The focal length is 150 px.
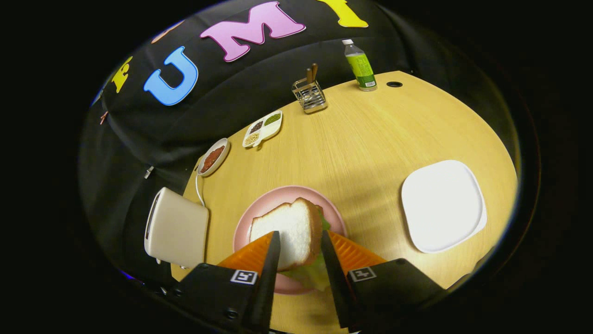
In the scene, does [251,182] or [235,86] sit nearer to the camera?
[251,182]

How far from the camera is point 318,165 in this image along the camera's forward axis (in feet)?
1.01

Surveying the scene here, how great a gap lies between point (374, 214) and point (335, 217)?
0.06m

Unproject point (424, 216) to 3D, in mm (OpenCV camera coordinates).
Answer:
(167, 67, 146)

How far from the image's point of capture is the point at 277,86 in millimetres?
528

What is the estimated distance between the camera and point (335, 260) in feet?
0.30

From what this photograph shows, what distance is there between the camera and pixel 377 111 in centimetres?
31.4

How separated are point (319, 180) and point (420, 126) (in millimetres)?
260

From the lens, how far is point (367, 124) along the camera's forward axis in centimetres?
30.8

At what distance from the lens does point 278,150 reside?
1.313 ft

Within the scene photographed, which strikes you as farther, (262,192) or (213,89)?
(213,89)

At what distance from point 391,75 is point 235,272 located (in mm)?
698

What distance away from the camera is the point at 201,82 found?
430mm

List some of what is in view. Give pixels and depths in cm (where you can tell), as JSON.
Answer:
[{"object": "soft white bread slice", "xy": [287, 229]}, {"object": "round pink plate", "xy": [264, 204], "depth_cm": 27.3}, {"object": "square white tray", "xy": [442, 206]}, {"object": "cream toaster", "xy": [178, 229], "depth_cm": 25.2}]

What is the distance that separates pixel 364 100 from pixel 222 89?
0.56 m

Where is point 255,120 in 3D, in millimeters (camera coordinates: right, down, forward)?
(-216, -282, 657)

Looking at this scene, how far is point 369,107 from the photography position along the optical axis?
0.33m

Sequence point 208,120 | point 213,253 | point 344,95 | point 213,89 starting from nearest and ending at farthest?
1. point 213,253
2. point 344,95
3. point 213,89
4. point 208,120
